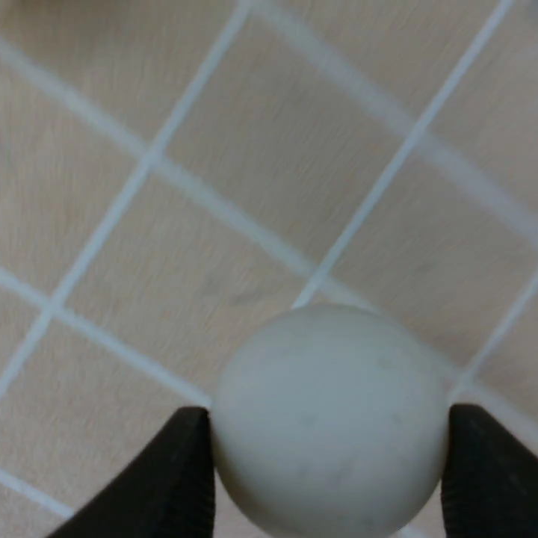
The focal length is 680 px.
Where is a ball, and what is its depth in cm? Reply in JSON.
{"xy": [330, 412], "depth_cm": 10.5}
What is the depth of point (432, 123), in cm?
15.3
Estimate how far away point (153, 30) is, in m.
0.14
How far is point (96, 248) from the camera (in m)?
0.15
